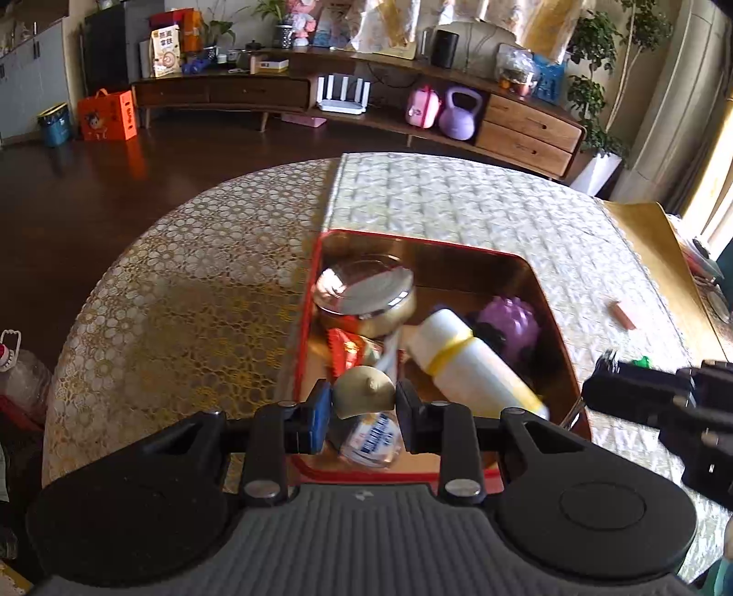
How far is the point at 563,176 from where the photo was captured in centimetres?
146.8

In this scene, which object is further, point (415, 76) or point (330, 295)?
point (415, 76)

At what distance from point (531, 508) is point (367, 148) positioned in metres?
1.800

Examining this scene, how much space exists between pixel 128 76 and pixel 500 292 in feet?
7.535

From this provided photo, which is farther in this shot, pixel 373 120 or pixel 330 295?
pixel 373 120

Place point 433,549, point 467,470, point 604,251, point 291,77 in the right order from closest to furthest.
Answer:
point 433,549 < point 467,470 < point 604,251 < point 291,77

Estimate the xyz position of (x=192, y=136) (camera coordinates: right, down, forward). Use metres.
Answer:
(-0.940, -0.935, 1.566)

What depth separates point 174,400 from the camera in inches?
8.64

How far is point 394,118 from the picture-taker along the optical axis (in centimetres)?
157.1

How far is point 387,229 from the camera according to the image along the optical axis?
37.9cm

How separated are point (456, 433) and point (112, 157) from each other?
2142mm

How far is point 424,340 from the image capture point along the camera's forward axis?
0.229m

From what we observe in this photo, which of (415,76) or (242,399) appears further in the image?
(415,76)

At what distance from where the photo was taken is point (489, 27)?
4.127 ft

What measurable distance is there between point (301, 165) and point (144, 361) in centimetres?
34.9

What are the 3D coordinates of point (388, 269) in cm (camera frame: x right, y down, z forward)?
(2.0, -2.8, 26.2)

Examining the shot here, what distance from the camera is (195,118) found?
1.727m

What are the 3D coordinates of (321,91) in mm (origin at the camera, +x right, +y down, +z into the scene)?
(-211, -1109, 1526)

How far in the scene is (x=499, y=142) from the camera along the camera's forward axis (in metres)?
1.439

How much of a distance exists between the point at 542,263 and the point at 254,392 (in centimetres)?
35.7

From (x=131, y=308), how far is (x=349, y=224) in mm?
243

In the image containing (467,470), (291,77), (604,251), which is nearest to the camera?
(467,470)

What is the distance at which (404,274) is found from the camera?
0.830ft
